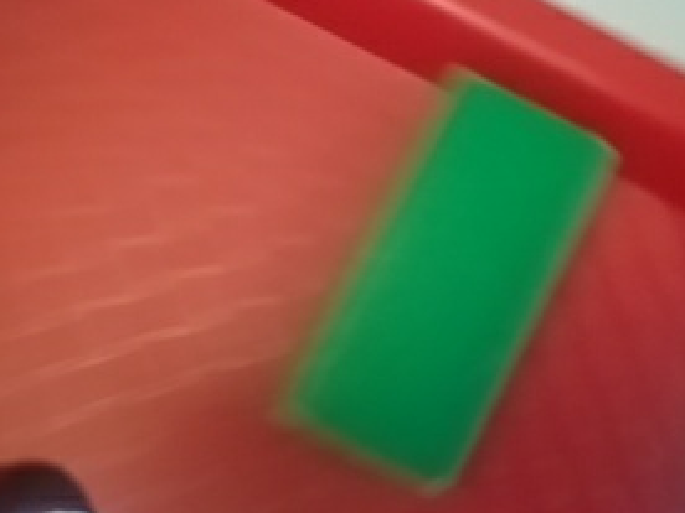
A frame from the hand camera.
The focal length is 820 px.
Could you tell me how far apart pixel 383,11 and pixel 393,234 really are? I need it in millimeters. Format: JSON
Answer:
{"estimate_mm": 41}
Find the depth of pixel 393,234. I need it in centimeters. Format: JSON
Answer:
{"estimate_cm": 13.1}
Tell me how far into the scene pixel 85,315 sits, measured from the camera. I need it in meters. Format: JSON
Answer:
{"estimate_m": 0.143}
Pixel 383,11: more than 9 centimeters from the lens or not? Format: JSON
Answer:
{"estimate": true}
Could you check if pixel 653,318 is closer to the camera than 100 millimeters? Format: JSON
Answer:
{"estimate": false}
